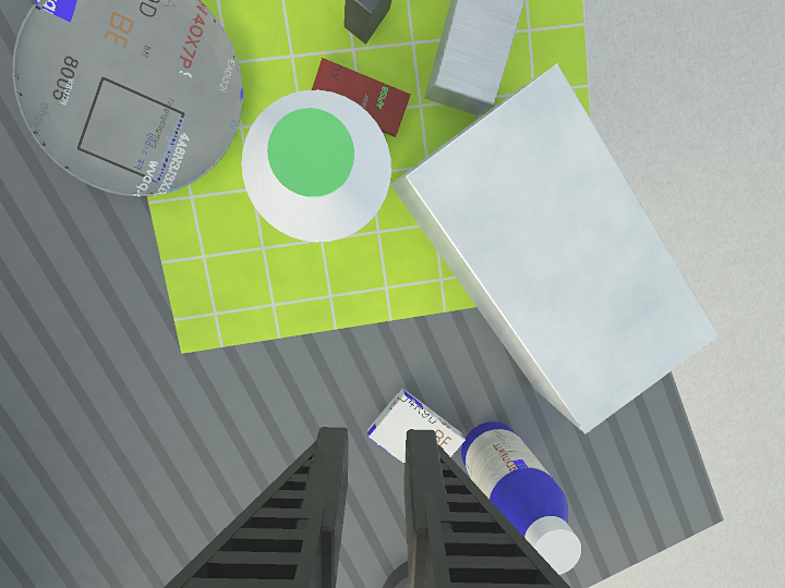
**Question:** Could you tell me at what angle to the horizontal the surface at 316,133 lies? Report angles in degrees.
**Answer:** 0 deg.

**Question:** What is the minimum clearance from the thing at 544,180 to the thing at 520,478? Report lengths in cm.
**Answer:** 3.8 cm.

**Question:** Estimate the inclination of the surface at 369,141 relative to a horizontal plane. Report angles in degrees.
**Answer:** 61 deg.

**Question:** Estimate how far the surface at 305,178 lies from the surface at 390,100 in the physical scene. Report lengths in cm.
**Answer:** 20.8 cm.

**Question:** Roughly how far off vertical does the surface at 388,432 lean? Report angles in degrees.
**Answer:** 90 deg.

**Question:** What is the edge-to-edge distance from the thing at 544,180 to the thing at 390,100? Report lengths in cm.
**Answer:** 2.5 cm.

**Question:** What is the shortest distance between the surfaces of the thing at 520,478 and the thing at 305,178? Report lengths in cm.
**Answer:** 19.6 cm.

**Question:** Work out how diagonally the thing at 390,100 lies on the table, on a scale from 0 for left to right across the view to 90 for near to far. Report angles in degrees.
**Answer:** 20 deg.

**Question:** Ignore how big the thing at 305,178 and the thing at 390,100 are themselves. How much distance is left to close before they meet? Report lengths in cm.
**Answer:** 1.5 cm.

